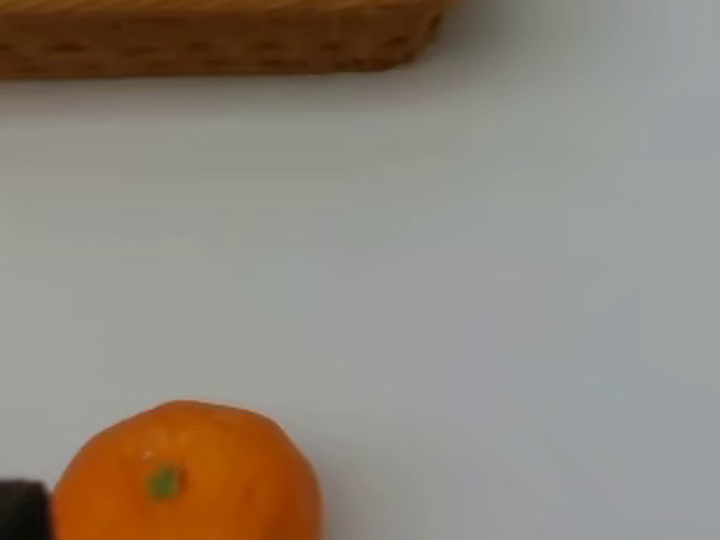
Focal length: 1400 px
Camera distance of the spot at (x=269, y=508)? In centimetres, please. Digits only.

37.3

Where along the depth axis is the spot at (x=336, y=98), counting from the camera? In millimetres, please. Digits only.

542

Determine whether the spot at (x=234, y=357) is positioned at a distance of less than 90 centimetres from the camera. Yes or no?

yes

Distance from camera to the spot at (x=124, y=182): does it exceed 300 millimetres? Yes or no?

yes

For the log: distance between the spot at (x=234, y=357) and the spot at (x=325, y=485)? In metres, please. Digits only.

0.059

